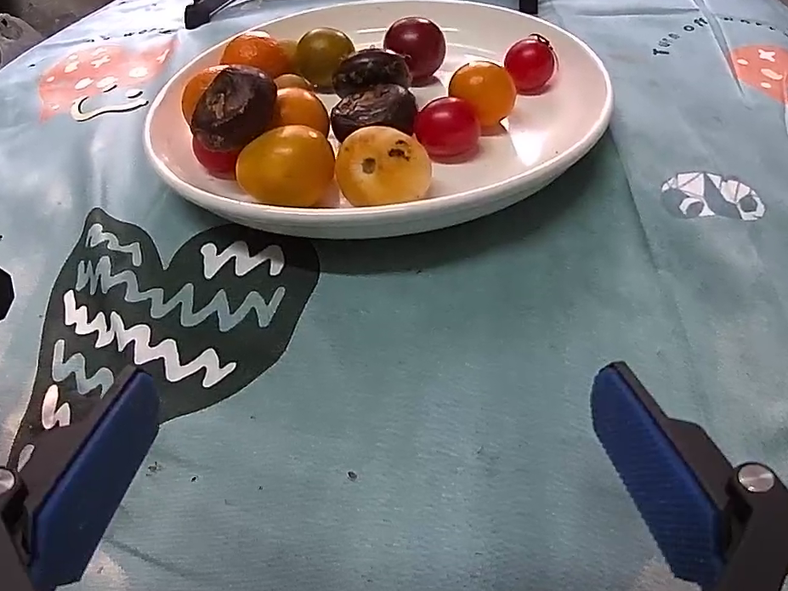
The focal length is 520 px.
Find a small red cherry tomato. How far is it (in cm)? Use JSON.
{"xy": [218, 162], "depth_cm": 25.0}
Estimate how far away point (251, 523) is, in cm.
13.5
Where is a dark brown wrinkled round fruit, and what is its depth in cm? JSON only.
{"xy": [232, 112], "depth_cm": 21.9}
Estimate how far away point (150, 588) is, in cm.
11.7
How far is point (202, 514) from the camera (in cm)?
13.7
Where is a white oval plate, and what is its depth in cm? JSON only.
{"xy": [558, 124], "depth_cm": 26.1}
